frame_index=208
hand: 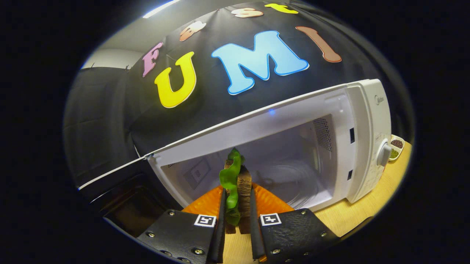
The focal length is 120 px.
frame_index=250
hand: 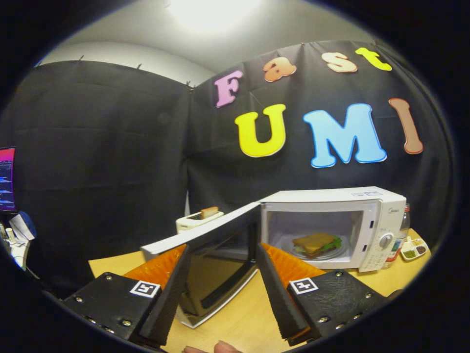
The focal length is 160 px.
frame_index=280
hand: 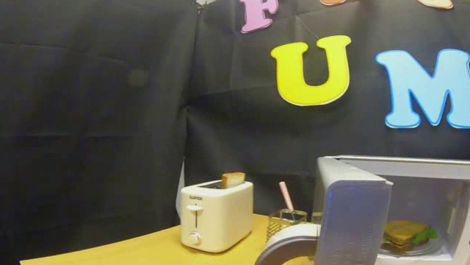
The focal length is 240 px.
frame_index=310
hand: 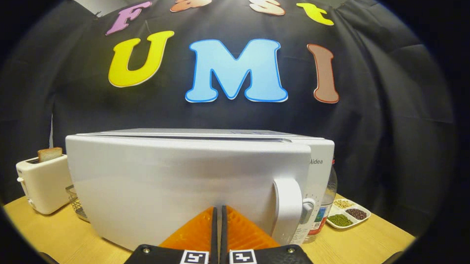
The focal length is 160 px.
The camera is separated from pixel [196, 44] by 53 centimeters.
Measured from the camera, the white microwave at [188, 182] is 13 centimeters away.
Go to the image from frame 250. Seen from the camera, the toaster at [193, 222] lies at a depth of 53 centimeters.
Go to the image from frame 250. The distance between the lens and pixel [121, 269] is 35 centimeters.
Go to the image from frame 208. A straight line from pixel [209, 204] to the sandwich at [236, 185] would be 4 centimeters long.
